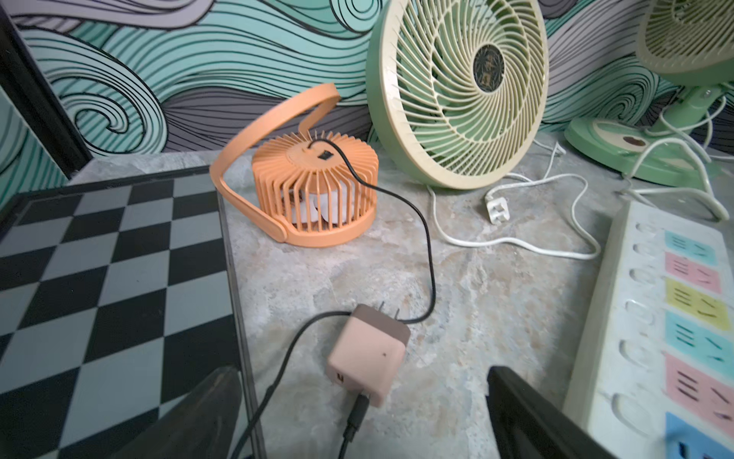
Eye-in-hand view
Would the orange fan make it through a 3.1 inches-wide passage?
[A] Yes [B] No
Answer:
[B]
